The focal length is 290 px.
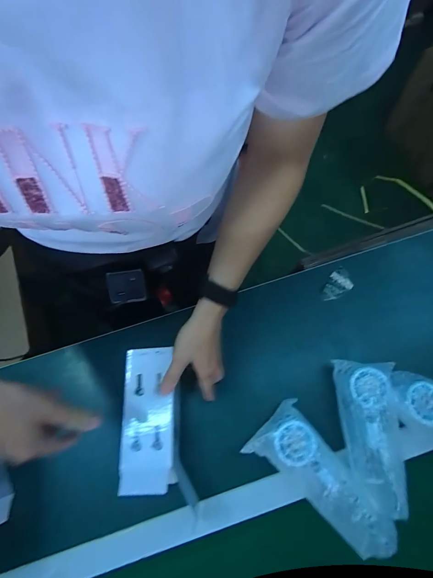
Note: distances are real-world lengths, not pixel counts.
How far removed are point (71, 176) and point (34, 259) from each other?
3.888 feet

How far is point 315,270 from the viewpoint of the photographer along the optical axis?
1.868ft

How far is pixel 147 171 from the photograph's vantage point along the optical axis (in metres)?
0.176

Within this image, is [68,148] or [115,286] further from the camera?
[115,286]

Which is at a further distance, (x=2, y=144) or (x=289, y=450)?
(x=289, y=450)

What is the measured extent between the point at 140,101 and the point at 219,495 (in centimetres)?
49.6

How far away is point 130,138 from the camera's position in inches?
6.31

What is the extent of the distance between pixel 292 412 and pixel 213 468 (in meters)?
0.160

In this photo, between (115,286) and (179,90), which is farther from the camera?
(115,286)

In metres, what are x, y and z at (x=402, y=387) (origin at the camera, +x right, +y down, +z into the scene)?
(0.273, 0.144, 0.431)

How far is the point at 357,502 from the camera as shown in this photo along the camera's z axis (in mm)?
371

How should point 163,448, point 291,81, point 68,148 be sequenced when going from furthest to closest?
point 163,448 > point 291,81 > point 68,148

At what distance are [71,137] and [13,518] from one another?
0.549 metres

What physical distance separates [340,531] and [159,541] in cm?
25.3

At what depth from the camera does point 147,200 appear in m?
0.192

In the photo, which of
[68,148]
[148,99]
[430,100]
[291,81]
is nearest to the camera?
[148,99]

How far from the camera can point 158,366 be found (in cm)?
44.7

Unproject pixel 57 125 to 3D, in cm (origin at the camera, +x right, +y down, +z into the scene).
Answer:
(-8.7, -8.9, 16.1)

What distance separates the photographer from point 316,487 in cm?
40.1

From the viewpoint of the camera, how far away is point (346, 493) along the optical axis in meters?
0.380

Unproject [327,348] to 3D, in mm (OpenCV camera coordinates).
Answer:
(198, 105, 524)

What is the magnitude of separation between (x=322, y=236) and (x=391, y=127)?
0.647m

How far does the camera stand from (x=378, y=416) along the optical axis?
40.6 cm
